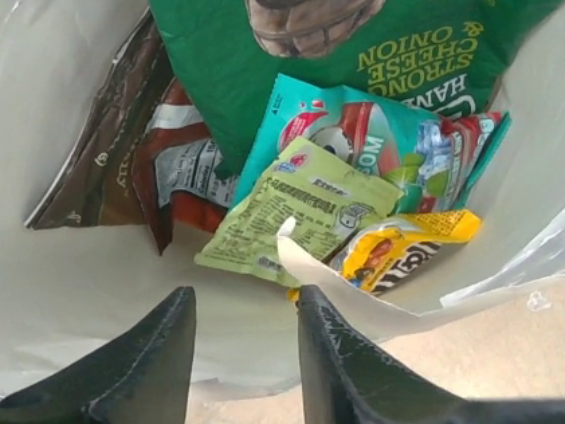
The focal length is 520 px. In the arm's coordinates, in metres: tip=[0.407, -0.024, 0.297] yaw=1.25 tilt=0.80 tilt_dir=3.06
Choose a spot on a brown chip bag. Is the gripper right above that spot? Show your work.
Brown chip bag: pixel (108, 164)
Going straight down, the gripper lands at: (323, 234)
Offset right in the picture ≈ -0.104 m
Offset up in the picture ≈ 0.040 m
Picture right, in the arm's axes = (cos(yaw), sin(yaw)) = (cos(1.25), sin(1.25)) = (0.315, 0.949)
Picture up, in the arm's axes = (-sin(yaw), cos(yaw)) = (-0.949, 0.315)
Move = offset right × picture right + offset up × picture up = -0.104 × (0.315, 0.949) + 0.040 × (-0.949, 0.315) = (-0.071, -0.086) m
Target = tip + move = (0.407, -0.024) + (-0.071, -0.086) = (0.336, -0.110) m
Distance to move = √((-0.071)² + (-0.086)²) = 0.112 m
Lined up (within 0.02 m)? 0.112 ≥ 0.02, so no
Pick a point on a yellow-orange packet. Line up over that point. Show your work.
Yellow-orange packet: pixel (409, 247)
Going straight down, the gripper lands at: (323, 234)
Offset right in the picture ≈ 0.049 m
Offset up in the picture ≈ -0.006 m
Picture right, in the arm's axes = (cos(yaw), sin(yaw)) = (cos(1.25), sin(1.25)) = (0.315, 0.949)
Picture up, in the arm's axes = (-sin(yaw), cos(yaw)) = (-0.949, 0.315)
Move = offset right × picture right + offset up × picture up = 0.049 × (0.315, 0.949) + (-0.006) × (-0.949, 0.315) = (0.021, 0.045) m
Target = tip + move = (0.407, -0.024) + (0.021, 0.045) = (0.428, 0.021) m
Distance to move = √(0.021² + 0.045²) = 0.050 m
Lined up already (within 0.02 m)? 0.050 ≥ 0.02, so no
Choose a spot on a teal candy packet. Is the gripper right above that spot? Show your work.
Teal candy packet: pixel (389, 144)
Going straight down, the gripper lands at: (323, 234)
Offset right in the picture ≈ 0.037 m
Offset up in the picture ≈ 0.052 m
Picture right, in the arm's axes = (cos(yaw), sin(yaw)) = (cos(1.25), sin(1.25)) = (0.315, 0.949)
Picture up, in the arm's axes = (-sin(yaw), cos(yaw)) = (-0.949, 0.315)
Move = offset right × picture right + offset up × picture up = 0.037 × (0.315, 0.949) + 0.052 × (-0.949, 0.315) = (-0.038, 0.051) m
Target = tip + move = (0.407, -0.024) + (-0.038, 0.051) = (0.369, 0.027) m
Distance to move = √((-0.038)² + 0.051²) = 0.064 m
Lined up (within 0.02 m)? 0.064 ≥ 0.02, so no
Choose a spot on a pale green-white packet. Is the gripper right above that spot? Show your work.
Pale green-white packet: pixel (295, 211)
Going straight down, the gripper lands at: (323, 234)
Offset right in the picture ≈ -0.014 m
Offset up in the picture ≈ 0.014 m
Picture right, in the arm's axes = (cos(yaw), sin(yaw)) = (cos(1.25), sin(1.25)) = (0.315, 0.949)
Picture up, in the arm's axes = (-sin(yaw), cos(yaw)) = (-0.949, 0.315)
Move = offset right × picture right + offset up × picture up = -0.014 × (0.315, 0.949) + 0.014 × (-0.949, 0.315) = (-0.018, -0.009) m
Target = tip + move = (0.407, -0.024) + (-0.018, -0.009) = (0.389, -0.033) m
Distance to move = √((-0.018)² + (-0.009)²) = 0.02012 m
Lined up (within 0.02 m)? 0.02012 ≥ 0.02, so no
